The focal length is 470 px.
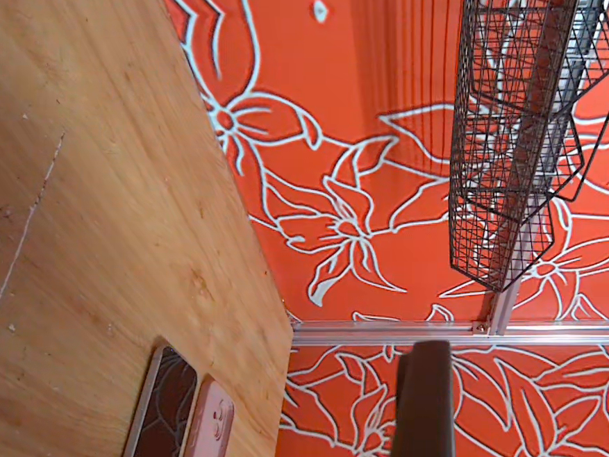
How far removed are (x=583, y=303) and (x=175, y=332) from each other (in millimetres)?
700

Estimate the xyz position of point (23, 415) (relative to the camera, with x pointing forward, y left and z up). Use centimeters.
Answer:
(29.2, 15.3, -10.0)

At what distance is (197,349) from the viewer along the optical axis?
50.4cm

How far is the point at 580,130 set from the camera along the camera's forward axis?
515 millimetres

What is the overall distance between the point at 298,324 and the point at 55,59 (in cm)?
67.2

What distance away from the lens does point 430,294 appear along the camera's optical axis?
0.81 m

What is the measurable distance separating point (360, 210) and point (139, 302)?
357 mm

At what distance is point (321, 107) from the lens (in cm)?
57.3

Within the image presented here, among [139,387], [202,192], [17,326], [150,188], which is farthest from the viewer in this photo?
[202,192]

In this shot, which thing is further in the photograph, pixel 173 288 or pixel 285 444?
pixel 285 444

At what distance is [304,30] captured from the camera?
512 mm

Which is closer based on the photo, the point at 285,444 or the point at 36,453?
the point at 36,453

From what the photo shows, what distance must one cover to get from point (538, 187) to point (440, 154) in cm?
13.0

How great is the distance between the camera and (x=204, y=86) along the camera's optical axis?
578 mm

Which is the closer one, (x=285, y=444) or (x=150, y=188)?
(x=150, y=188)

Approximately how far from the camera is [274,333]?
762 mm

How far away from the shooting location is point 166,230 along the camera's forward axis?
45.6cm

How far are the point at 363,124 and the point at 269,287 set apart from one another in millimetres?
294

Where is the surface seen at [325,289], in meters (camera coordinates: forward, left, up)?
(0.841, -0.042, -0.104)

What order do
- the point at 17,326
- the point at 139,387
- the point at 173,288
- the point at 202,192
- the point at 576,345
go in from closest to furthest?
the point at 17,326 → the point at 139,387 → the point at 173,288 → the point at 202,192 → the point at 576,345

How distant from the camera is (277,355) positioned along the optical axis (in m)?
0.77

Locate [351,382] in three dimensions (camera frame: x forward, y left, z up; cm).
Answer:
(87.1, -9.3, -27.5)

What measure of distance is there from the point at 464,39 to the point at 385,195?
28.5 centimetres
